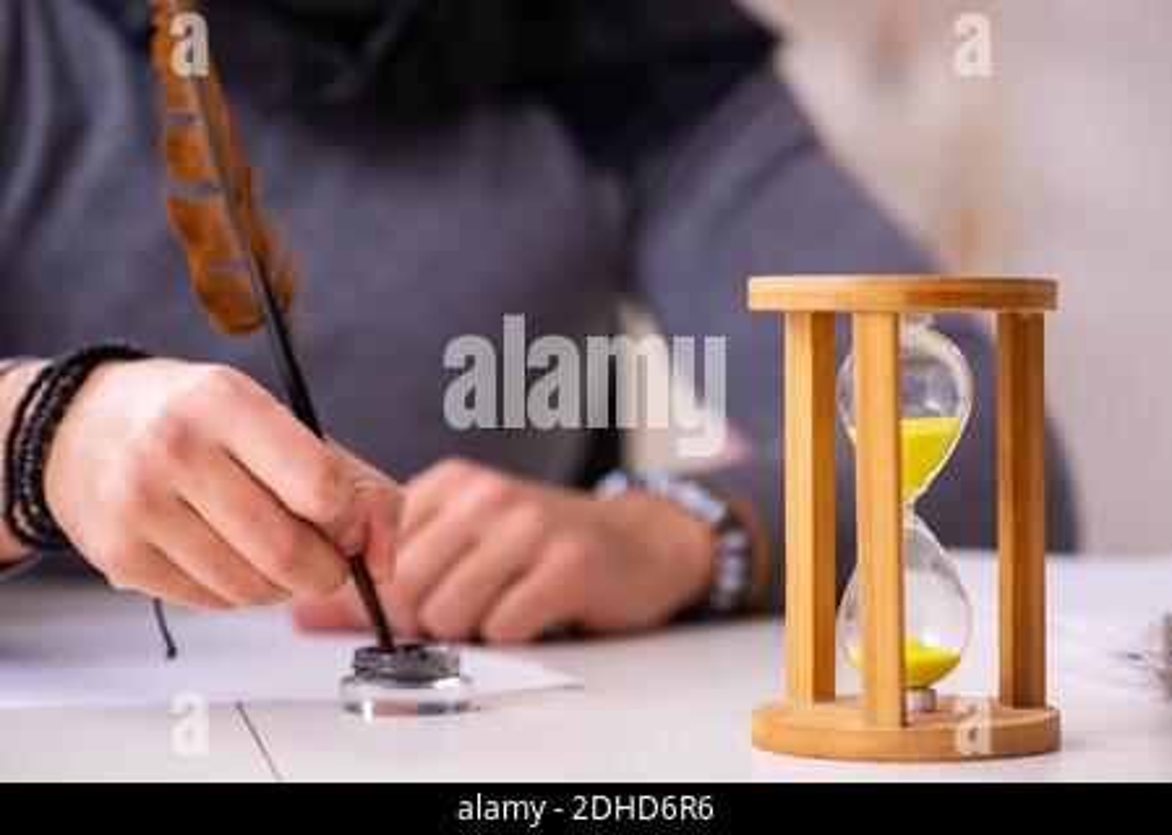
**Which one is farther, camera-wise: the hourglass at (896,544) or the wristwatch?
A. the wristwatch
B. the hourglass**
A

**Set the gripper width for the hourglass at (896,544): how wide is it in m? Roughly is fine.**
0.1 metres

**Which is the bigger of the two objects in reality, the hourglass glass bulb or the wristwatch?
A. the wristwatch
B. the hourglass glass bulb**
B

